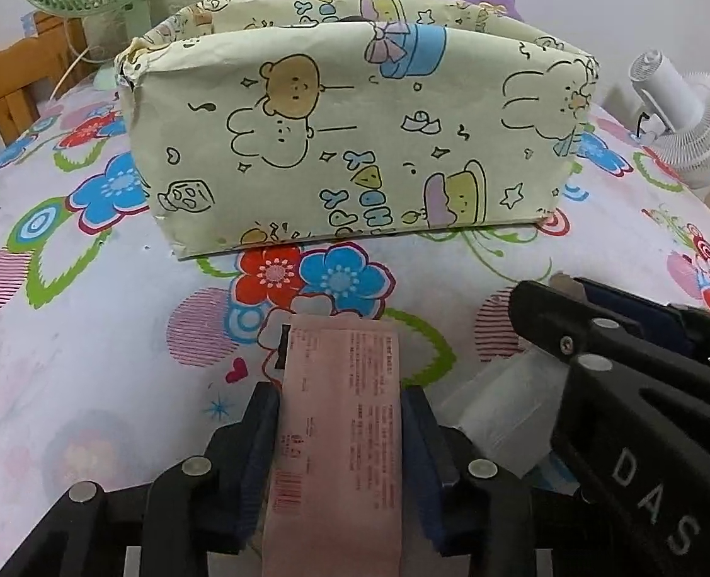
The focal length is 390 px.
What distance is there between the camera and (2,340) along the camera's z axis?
0.13 meters

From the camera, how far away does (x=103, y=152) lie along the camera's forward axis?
0.25 meters

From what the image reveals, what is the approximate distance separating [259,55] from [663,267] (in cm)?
24.1

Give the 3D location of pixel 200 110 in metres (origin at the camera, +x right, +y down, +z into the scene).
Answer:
(-0.050, -0.059, 0.111)

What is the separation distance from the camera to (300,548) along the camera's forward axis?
9.0cm

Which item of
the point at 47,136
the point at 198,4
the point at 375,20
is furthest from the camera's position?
the point at 47,136

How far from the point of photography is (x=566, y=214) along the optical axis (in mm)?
207

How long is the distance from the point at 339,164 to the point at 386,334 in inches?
2.60

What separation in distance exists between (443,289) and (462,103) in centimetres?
7.7

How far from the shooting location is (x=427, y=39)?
10.9 centimetres

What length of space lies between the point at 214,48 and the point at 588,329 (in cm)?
13.0

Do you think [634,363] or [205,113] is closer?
[634,363]

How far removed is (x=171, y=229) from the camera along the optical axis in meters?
0.15

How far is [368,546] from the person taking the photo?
92 mm

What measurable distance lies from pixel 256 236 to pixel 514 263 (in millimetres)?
120

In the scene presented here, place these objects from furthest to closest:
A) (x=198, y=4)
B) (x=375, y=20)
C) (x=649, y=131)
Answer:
(x=649, y=131) → (x=375, y=20) → (x=198, y=4)

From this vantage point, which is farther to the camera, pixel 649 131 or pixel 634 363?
pixel 649 131

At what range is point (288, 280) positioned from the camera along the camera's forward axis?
16.3 cm

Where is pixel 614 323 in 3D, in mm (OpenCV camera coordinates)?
(66, 8, 82)

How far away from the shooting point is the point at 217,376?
5.18 inches

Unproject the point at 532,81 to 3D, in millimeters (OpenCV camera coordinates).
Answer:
(70, -80, 125)

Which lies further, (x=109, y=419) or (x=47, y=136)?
(x=47, y=136)

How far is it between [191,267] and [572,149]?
0.620 feet
